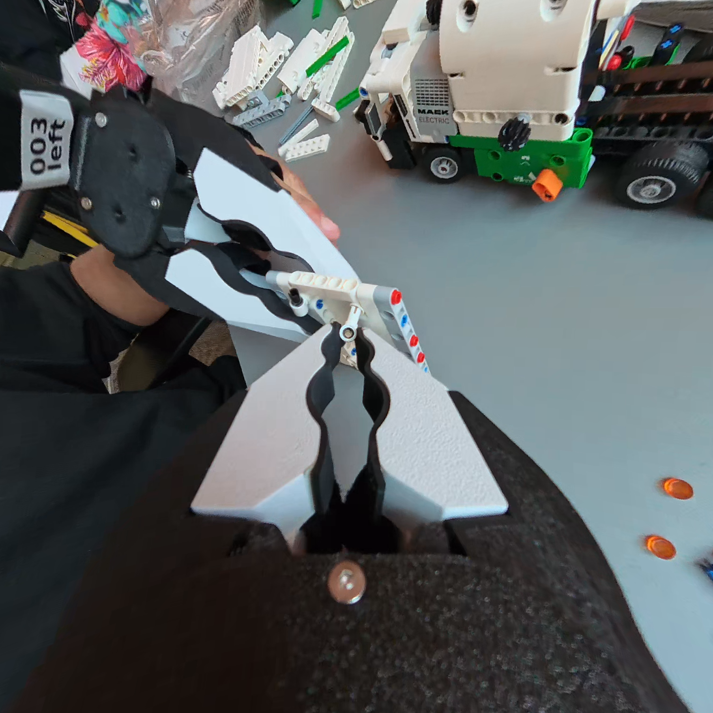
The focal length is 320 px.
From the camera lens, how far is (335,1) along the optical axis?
1.126ft

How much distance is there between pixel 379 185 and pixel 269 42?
0.270m

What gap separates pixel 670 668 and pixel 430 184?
275mm

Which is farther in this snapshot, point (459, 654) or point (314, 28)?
point (314, 28)

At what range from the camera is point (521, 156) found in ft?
0.553

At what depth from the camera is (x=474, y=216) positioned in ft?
0.684

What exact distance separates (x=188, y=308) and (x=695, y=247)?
0.253m

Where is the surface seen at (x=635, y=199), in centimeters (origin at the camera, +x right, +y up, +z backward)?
(13.8, 7.8, -16.0)

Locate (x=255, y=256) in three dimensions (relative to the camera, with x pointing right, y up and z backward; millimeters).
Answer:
(-64, 63, -201)

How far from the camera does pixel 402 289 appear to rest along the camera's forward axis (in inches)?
8.65

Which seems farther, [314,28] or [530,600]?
[314,28]

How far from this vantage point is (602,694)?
3.9 cm

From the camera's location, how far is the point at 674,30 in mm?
156

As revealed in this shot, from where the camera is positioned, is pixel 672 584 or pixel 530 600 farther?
pixel 672 584

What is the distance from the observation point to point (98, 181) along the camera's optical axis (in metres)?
0.159

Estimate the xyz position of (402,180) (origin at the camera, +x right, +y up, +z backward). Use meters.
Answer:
(0.035, 0.133, -0.243)

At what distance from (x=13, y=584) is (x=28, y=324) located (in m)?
0.230

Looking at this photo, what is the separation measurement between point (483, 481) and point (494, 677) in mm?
33

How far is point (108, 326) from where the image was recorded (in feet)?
1.204

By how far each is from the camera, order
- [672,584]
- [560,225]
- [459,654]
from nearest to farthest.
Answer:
1. [459,654]
2. [672,584]
3. [560,225]

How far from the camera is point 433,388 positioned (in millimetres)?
96

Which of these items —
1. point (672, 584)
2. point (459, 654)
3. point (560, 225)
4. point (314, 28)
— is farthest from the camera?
point (314, 28)

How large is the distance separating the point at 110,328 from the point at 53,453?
0.194 metres
